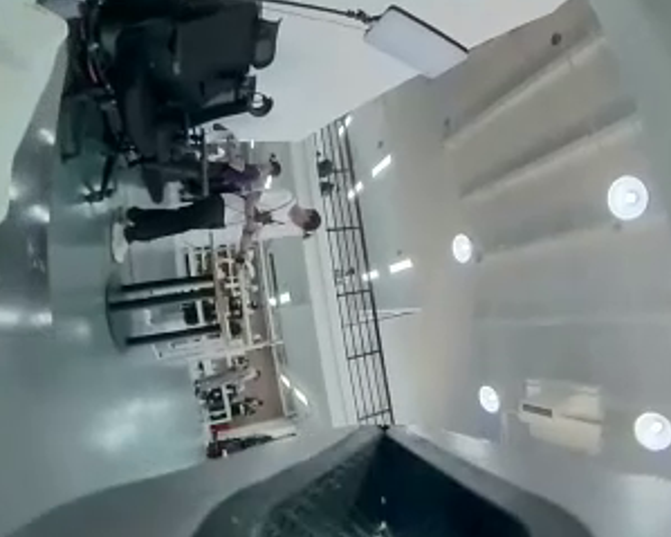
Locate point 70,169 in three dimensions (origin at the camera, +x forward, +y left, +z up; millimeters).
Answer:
(1597, 1452, 518)

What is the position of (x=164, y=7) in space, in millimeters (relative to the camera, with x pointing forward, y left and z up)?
(1409, 912, 1312)

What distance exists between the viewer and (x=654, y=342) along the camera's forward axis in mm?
3508

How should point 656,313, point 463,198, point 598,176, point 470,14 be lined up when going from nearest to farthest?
point 470,14
point 656,313
point 598,176
point 463,198

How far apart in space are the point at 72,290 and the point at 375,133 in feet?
25.303

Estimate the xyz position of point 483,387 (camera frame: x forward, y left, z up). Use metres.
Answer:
(6.283, -2.961, -2.461)

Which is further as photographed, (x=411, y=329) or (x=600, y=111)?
(x=411, y=329)

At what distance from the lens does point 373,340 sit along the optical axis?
7194 millimetres

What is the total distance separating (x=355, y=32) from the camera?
87.62 inches

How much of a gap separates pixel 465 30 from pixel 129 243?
3315 millimetres

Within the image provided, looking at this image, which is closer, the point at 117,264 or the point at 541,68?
the point at 117,264

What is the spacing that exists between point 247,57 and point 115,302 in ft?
6.079

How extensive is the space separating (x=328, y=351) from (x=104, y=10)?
19.665 ft

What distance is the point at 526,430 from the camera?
17.442 feet

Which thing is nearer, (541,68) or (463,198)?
(541,68)

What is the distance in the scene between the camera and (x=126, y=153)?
203.7 cm

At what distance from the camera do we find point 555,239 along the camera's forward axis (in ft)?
16.753

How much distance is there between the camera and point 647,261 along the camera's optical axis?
11.813ft

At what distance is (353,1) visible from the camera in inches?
73.04

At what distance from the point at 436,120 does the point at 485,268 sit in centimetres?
378.6

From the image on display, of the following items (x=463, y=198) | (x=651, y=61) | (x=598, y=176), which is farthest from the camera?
(x=463, y=198)

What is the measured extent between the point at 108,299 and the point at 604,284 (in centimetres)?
608.9

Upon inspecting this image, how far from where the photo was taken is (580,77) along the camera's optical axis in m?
4.106
